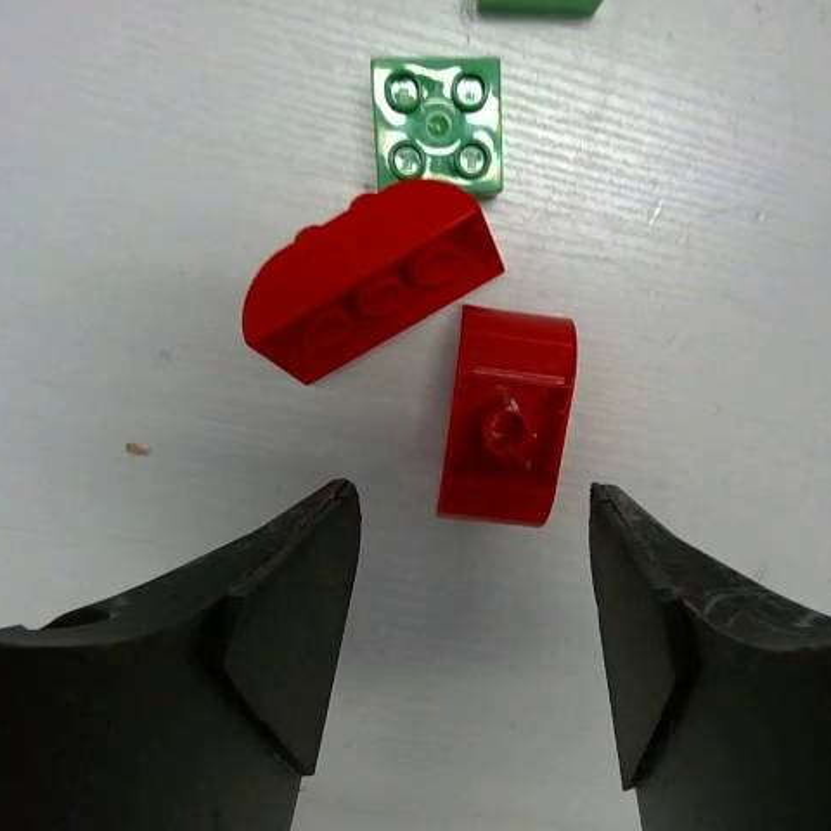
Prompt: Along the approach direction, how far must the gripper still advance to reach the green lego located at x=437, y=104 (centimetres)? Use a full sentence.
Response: The axial distance from the jaws to the green lego located at x=437, y=104 is 8.3 cm.

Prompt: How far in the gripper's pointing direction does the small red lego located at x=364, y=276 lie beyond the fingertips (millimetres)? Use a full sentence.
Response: To be level with the small red lego located at x=364, y=276, the gripper must still advance 47 mm.

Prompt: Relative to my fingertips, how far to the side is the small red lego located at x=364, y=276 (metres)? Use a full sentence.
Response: The sideways correction needed to align the end effector with the small red lego located at x=364, y=276 is 0.026 m to the left.

